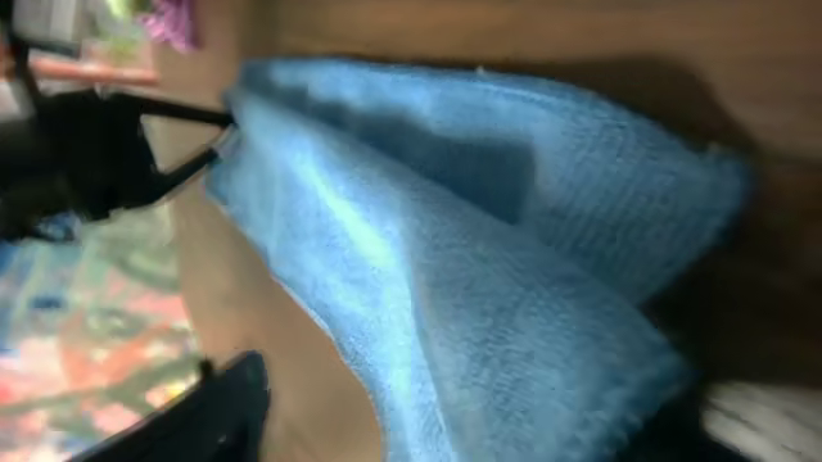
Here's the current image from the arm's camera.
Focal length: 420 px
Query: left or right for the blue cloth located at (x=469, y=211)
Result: right
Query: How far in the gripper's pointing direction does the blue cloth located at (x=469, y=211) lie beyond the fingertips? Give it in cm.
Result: ~1.3 cm
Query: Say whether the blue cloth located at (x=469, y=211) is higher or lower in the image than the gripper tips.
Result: higher
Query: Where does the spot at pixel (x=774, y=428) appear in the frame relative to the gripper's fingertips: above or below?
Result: below
